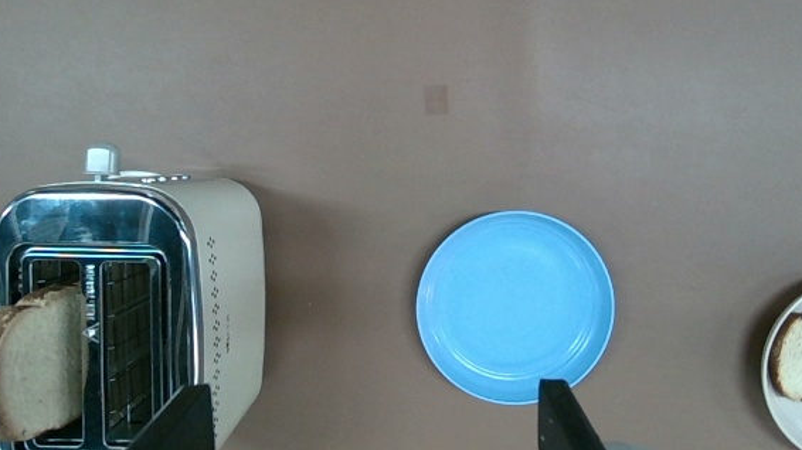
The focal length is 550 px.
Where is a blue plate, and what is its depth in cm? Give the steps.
Location: (515, 302)
Opposite edges: (424, 346), (604, 266)
Size in pixels = √((604 - 424)² + (346 - 266)²) = 197 px
True size ≈ 19.9 cm
Distance = focal length · true size / size in pixels = 550 · 19.9 / 197 = 55.6 cm
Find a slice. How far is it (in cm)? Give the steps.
Location: (30, 351)
Opposite edges: (29, 295), (29, 437)
Size in pixels = 437 - 295 = 142 px
True size ≈ 9.8 cm
Distance = focal length · true size / size in pixels = 550 · 9.8 / 142 = 38.0 cm
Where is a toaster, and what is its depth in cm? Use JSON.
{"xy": [162, 249], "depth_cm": 39.4}
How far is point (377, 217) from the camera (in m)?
0.573
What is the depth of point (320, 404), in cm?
58.6
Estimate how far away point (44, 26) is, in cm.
56.9
